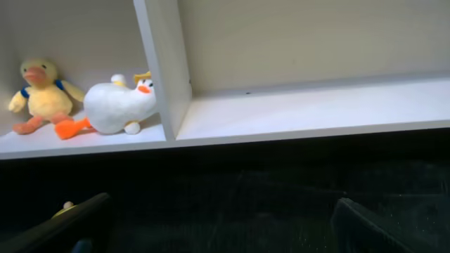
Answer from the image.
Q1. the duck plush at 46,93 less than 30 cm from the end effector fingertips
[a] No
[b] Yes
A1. [a]

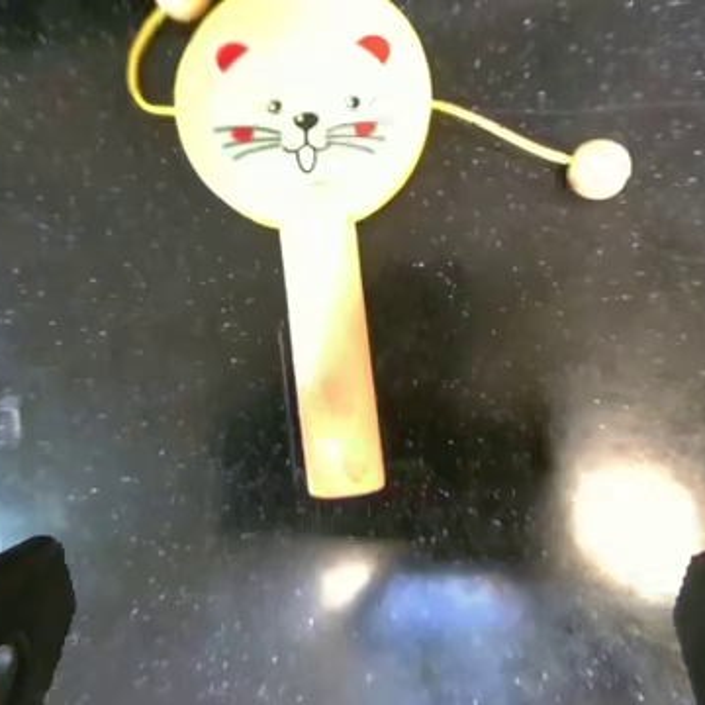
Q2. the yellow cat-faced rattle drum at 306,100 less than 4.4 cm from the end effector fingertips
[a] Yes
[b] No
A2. [b]

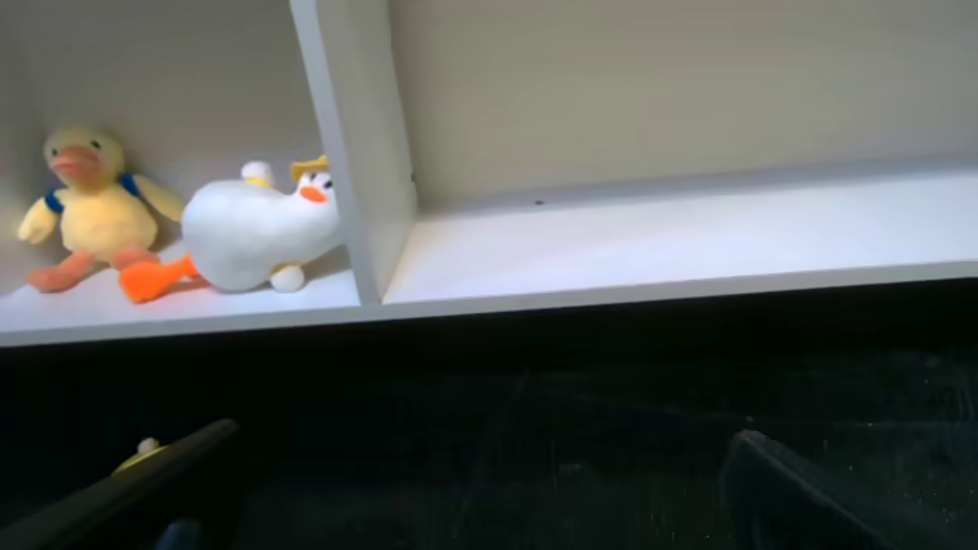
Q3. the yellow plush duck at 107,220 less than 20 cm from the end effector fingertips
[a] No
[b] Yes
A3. [a]

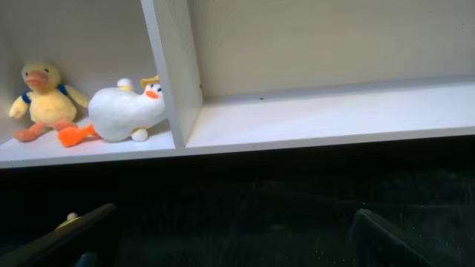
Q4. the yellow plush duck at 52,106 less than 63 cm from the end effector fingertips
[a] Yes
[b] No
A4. [a]

